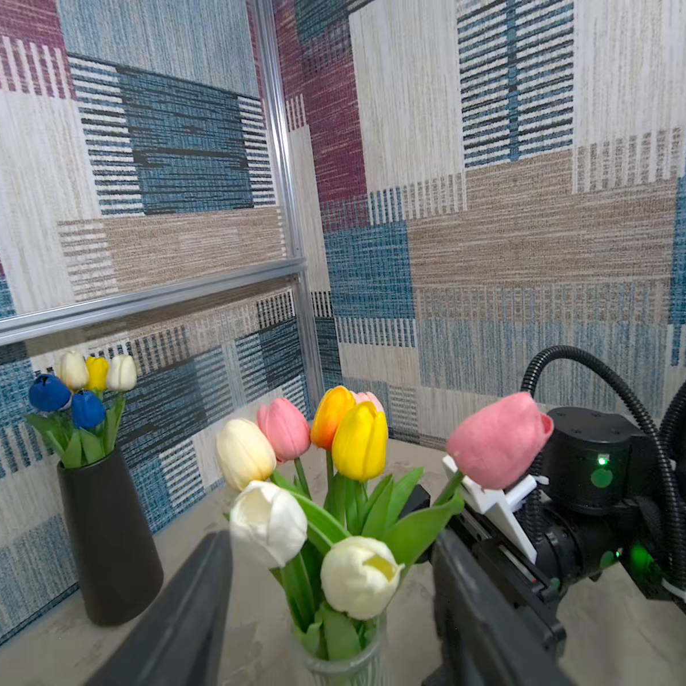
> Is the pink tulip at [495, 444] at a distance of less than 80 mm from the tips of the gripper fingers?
Nope.
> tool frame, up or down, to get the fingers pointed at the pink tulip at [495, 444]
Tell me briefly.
Go down.
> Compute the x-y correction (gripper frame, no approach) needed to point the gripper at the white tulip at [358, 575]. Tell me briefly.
Move 16 mm right and 87 mm down.
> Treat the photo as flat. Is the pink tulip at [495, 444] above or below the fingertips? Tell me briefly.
In the photo, the pink tulip at [495, 444] is above the fingertips.
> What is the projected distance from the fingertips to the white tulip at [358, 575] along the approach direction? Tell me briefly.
51 mm ahead.
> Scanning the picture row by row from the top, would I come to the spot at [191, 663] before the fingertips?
Nope.
